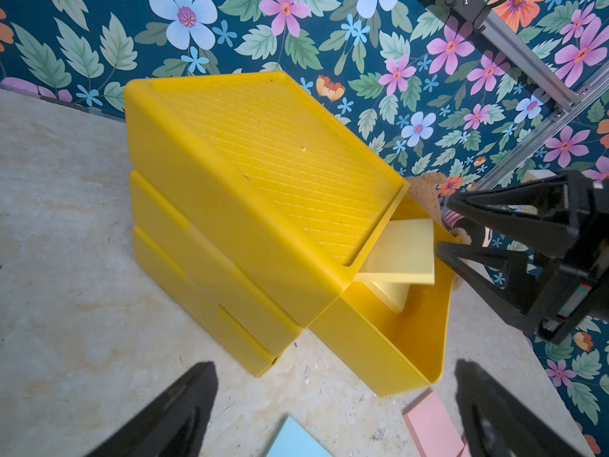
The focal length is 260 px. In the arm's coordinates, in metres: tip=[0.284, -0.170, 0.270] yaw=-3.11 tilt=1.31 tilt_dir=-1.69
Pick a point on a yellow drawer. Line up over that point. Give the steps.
Yellow drawer: pixel (158, 264)
Going straight down, the gripper lands: below the picture
Error right in the picture ≈ -0.120 m
Error up in the picture ≈ 0.143 m
Picture right, in the arm's axes = (cos(yaw), sin(yaw)) = (cos(-3.11), sin(-3.11)) = (-1.000, -0.032)
Picture up, in the arm's axes = (-sin(yaw), cos(yaw)) = (0.032, -1.000)
Move = error right × picture right + error up × picture up = -0.120 × (-1.000, -0.032) + 0.143 × (0.032, -1.000) = (0.125, -0.139) m
Target = tip + move = (0.284, -0.170) + (0.125, -0.139) = (0.409, -0.309) m
Distance to move = √(0.125² + (-0.139)²) = 0.187 m
Lined up to begin with (within 0.02 m)? 0.187 ≥ 0.02, so no
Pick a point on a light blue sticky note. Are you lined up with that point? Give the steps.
Light blue sticky note: pixel (295, 443)
Going straight down, the gripper lands: below the picture
Error right in the picture ≈ 0.078 m
Error up in the picture ≈ 0.016 m
Picture right, in the arm's axes = (cos(yaw), sin(yaw)) = (cos(-3.11), sin(-3.11)) = (-1.000, -0.032)
Picture up, in the arm's axes = (-sin(yaw), cos(yaw)) = (0.032, -1.000)
Move = error right × picture right + error up × picture up = 0.078 × (-1.000, -0.032) + 0.016 × (0.032, -1.000) = (-0.077, -0.018) m
Target = tip + move = (0.284, -0.170) + (-0.077, -0.018) = (0.207, -0.188) m
Distance to move = √((-0.077)² + (-0.018)²) = 0.079 m
Lined up (within 0.02 m)? 0.079 ≥ 0.02, so no
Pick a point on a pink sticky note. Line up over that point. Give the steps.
Pink sticky note: pixel (429, 422)
Going straight down, the gripper lands: below the picture
Error right in the picture ≈ 0.292 m
Error up in the picture ≈ 0.053 m
Picture right, in the arm's axes = (cos(yaw), sin(yaw)) = (cos(-3.11), sin(-3.11)) = (-1.000, -0.032)
Picture up, in the arm's axes = (-sin(yaw), cos(yaw)) = (0.032, -1.000)
Move = error right × picture right + error up × picture up = 0.292 × (-1.000, -0.032) + 0.053 × (0.032, -1.000) = (-0.290, -0.062) m
Target = tip + move = (0.284, -0.170) + (-0.290, -0.062) = (-0.006, -0.232) m
Distance to move = √((-0.290)² + (-0.062)²) = 0.297 m
Lined up to begin with (within 0.02 m)? 0.297 ≥ 0.02, so no
